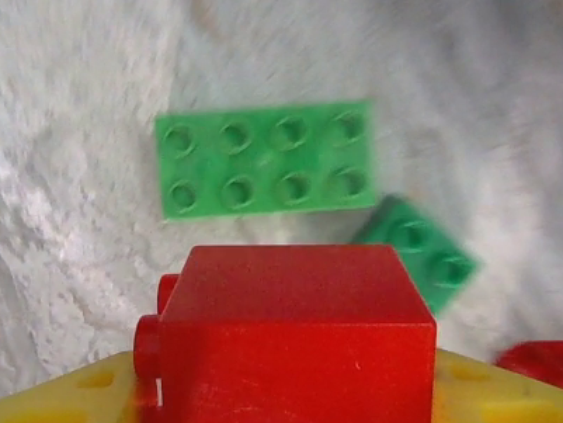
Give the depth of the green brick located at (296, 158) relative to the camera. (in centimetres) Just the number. 16.0
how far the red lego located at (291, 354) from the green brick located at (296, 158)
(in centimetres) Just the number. 9.1
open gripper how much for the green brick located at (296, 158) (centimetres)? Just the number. 3.0
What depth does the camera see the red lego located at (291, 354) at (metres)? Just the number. 0.074
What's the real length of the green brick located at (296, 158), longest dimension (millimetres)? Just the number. 62
